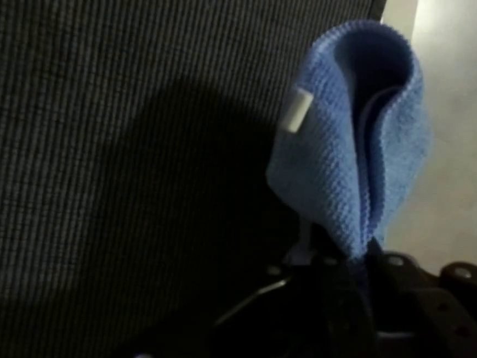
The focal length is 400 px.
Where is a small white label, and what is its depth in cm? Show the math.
Pixel: (295, 113)
Edge pixels: (287, 130), (305, 91)
Size in the image = √((305 − 287)² + (130 − 91)²) = 43 px
Actual size ≈ 1.4 cm
Depth = focal length × actual size ÷ size in the image = 400 × 1.4 ÷ 43 = 13.0 cm
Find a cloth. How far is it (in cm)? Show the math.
Pixel: (344, 165)
Edge pixels: (309, 222), (400, 35)
Size in the image = √((400 − 309)² + (222 − 35)²) = 208 px
Actual size ≈ 6.9 cm
Depth = focal length × actual size ÷ size in the image = 400 × 6.9 ÷ 208 = 13.3 cm
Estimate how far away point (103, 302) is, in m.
0.18
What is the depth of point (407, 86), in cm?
13.3
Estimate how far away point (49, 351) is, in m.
0.18
